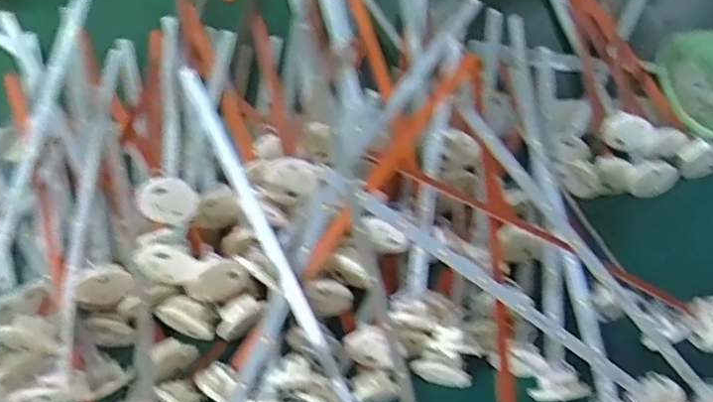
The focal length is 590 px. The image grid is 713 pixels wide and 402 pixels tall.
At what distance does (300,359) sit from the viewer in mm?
379

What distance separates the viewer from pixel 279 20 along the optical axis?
63.3 centimetres

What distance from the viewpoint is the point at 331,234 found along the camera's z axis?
0.424m

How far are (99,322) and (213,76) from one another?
0.807 ft

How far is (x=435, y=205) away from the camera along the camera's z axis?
1.444 ft

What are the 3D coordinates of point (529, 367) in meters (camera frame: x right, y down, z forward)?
(0.123, 0.119, 0.408)

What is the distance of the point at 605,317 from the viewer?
0.443m

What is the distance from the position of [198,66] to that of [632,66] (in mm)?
417

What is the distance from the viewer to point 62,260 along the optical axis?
422 mm

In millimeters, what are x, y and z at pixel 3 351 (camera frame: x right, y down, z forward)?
(-239, 103, 408)

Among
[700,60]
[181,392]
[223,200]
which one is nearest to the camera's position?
[181,392]

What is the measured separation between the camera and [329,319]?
0.430 metres

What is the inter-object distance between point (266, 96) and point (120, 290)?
0.230 metres

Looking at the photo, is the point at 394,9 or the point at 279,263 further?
the point at 394,9

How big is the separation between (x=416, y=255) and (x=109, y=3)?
0.464 m

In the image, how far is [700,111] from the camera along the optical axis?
539 millimetres

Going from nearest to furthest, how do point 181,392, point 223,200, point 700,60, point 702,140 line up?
point 181,392 → point 223,200 → point 702,140 → point 700,60

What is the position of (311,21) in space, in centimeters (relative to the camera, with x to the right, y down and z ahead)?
(-4.6, -18.6, 62.7)

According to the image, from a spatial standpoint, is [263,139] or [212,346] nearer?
[212,346]

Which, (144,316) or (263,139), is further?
(263,139)

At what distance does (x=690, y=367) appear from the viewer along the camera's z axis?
15.72 inches

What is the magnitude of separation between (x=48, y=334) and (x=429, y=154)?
0.302m

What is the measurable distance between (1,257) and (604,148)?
1.603ft
